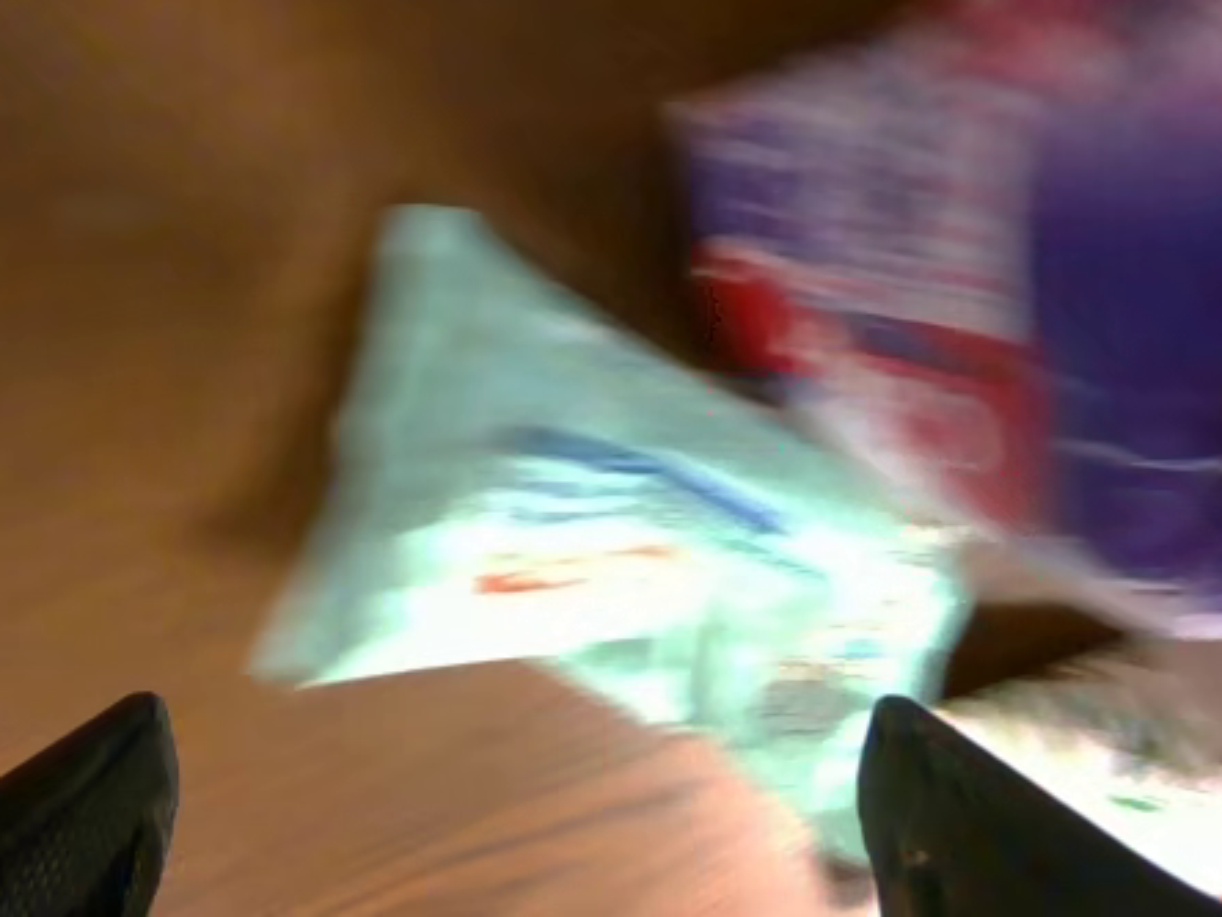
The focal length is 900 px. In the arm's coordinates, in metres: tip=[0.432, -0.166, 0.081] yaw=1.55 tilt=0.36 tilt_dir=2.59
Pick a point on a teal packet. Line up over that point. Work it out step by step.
Teal packet: pixel (584, 521)
Going straight down, the gripper lands at: (442, 582)
Gap right in the image ≈ 0.024 m
Gap up in the image ≈ 0.010 m
Image right, in the arm's axes = (cos(yaw), sin(yaw)) = (cos(1.55), sin(1.55)) = (0.021, 1.000)
Image up, in the arm's axes = (-sin(yaw), cos(yaw)) = (-1.000, 0.021)
Move = gap right · image right + gap up · image up = 0.024 · (0.021, 1.000) + 0.010 · (-1.000, 0.021) = (-0.009, 0.024) m
Goal = tip + move = (0.432, -0.166) + (-0.009, 0.024) = (0.423, -0.142) m
Distance to move = √((-0.009)² + 0.024²) = 0.026 m
Lined up already (within 0.02 m)? 0.026 ≥ 0.02, so no
